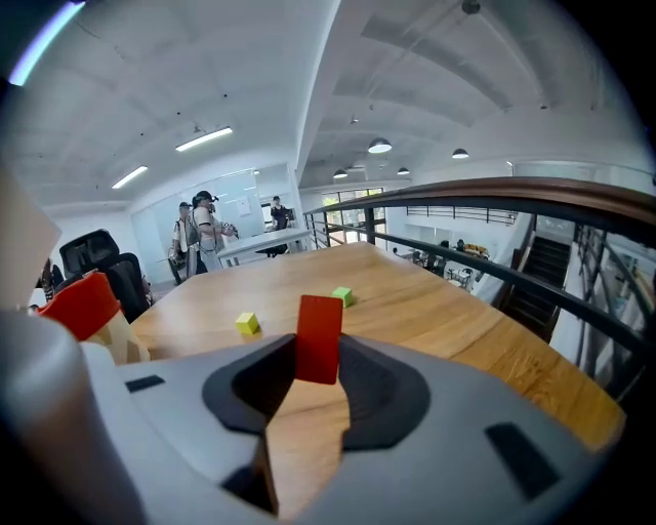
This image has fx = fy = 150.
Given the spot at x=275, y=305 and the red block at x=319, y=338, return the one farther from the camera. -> The spot at x=275, y=305.
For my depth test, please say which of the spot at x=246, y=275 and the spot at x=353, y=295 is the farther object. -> The spot at x=246, y=275.
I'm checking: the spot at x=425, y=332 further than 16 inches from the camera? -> No.
